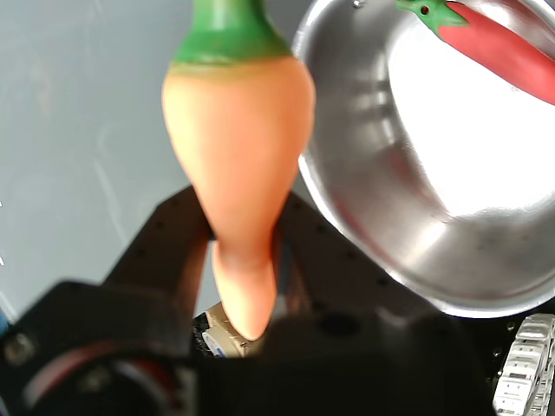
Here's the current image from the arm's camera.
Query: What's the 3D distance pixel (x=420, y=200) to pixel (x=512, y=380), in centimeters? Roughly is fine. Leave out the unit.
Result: 17
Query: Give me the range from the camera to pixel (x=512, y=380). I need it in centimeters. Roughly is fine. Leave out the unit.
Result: 19
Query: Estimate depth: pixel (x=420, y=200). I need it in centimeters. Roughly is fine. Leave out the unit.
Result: 29
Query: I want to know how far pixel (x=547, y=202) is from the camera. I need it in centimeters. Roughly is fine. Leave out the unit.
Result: 21
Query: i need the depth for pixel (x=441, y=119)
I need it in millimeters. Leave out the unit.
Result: 258
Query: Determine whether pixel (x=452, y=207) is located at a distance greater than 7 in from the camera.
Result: Yep.
